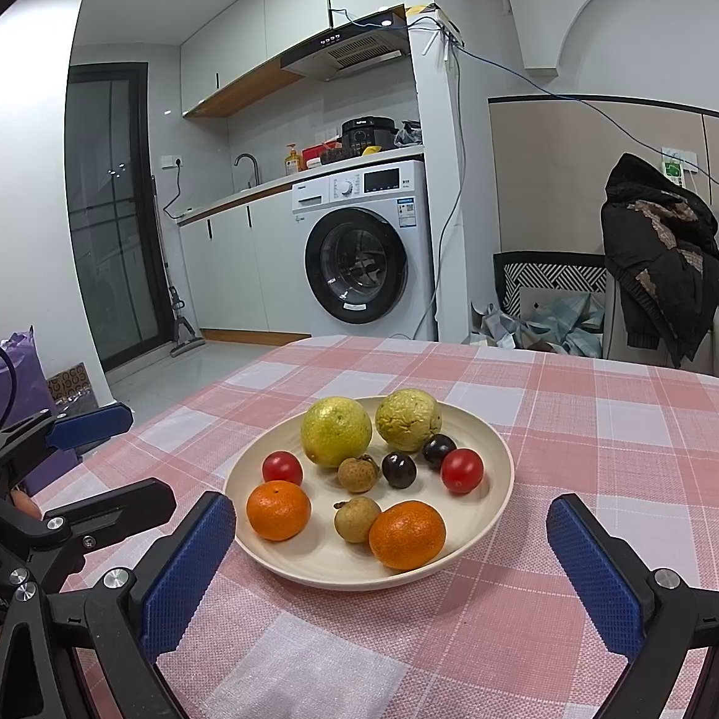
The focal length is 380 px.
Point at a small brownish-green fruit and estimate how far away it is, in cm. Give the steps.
Pixel: (358, 513)
Edges: (357, 497), (357, 543)
Apparent size = 543 - 497 = 46 px
Actual size ≈ 2.7 cm
Depth = focal length * actual size / apparent size = 380 * 2.7 / 46 = 22.3 cm
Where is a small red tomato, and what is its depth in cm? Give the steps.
Pixel: (464, 466)
Edges: (452, 451), (472, 490)
Apparent size = sqrt((472 - 452)^2 + (490 - 451)^2) = 44 px
Actual size ≈ 2.9 cm
Depth = focal length * actual size / apparent size = 380 * 2.9 / 44 = 25.0 cm
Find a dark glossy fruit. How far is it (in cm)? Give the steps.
Pixel: (399, 468)
Edges: (391, 453), (408, 487)
Apparent size = sqrt((408 - 391)^2 + (487 - 453)^2) = 38 px
Actual size ≈ 2.6 cm
Depth = focal length * actual size / apparent size = 380 * 2.6 / 38 = 26.0 cm
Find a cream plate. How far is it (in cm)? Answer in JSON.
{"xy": [316, 558], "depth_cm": 20.7}
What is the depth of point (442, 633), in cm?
15.8
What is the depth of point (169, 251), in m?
2.041
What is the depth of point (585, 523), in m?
0.083
